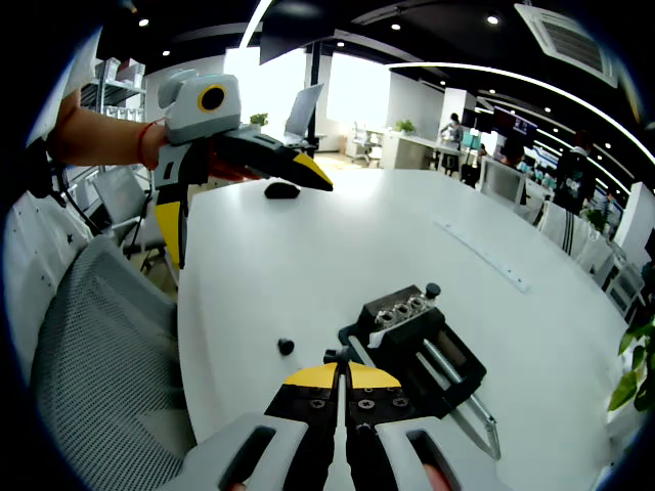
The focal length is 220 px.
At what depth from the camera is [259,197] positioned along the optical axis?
1.756 ft

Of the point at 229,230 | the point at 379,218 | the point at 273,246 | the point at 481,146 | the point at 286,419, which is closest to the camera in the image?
the point at 286,419

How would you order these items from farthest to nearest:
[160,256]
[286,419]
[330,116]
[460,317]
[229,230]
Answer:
1. [330,116]
2. [160,256]
3. [229,230]
4. [460,317]
5. [286,419]

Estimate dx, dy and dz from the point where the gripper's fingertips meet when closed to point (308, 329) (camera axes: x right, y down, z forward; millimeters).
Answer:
(-39, 20, 125)

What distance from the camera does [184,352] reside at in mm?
198

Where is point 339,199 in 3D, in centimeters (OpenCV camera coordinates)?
(0.4, -16.3, 55.5)

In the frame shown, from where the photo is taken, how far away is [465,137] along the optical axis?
303.6 cm

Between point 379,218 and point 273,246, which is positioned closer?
point 273,246

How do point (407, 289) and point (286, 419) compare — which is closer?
point (286, 419)

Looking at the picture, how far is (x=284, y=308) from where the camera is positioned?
10.70 inches

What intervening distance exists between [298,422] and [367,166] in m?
4.38

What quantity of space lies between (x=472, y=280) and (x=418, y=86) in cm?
637.8

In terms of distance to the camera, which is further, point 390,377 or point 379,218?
point 379,218

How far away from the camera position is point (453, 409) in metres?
0.17

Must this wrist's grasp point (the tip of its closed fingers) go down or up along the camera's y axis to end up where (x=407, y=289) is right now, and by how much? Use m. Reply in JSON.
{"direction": "up", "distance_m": 0.027}

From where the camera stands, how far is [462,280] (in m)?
0.34

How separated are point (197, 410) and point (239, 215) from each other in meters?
0.41

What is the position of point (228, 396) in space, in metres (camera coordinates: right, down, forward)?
(-0.111, 0.138, 0.171)

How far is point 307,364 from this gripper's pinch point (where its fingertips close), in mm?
108

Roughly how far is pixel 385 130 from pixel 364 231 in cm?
423.2

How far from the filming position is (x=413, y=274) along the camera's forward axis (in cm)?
34.7

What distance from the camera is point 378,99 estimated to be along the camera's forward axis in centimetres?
405.8

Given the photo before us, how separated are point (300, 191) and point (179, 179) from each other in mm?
445

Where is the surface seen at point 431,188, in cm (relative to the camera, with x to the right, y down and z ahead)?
(36.3, -28.4, 75.3)

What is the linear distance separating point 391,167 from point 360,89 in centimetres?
219.8

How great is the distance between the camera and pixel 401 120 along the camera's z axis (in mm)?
4587

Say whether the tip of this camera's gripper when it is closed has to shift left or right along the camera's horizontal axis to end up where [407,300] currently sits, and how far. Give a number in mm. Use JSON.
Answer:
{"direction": "right", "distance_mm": 77}
